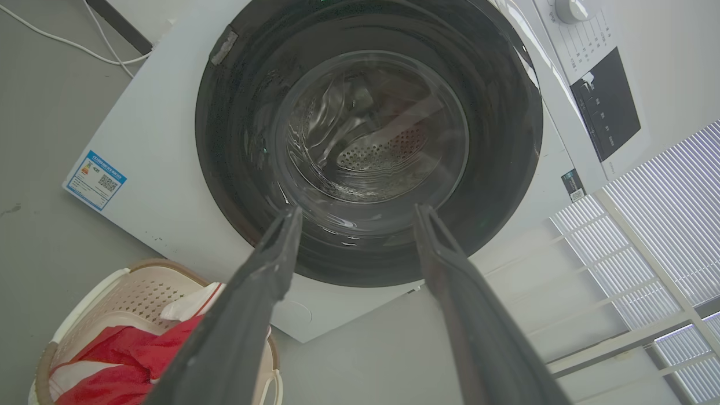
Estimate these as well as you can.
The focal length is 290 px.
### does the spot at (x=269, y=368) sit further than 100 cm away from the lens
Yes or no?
No.

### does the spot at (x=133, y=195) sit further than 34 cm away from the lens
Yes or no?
Yes.

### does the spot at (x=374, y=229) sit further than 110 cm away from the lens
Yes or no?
No.

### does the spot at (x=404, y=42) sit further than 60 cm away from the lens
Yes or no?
No.

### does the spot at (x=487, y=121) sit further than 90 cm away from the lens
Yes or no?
No.

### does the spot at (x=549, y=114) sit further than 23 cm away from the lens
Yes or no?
Yes.

